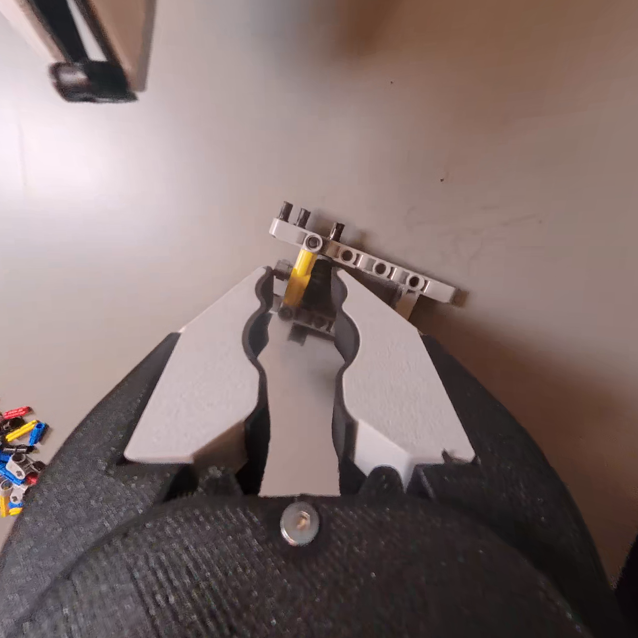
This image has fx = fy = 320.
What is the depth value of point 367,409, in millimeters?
~75 millimeters.
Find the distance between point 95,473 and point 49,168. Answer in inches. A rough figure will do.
~7 inches.
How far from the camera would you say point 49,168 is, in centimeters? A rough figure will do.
~16 centimeters.
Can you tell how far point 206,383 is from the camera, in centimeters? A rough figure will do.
~8 centimeters.
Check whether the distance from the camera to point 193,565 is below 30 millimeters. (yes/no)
No.
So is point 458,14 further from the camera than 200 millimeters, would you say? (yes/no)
No.
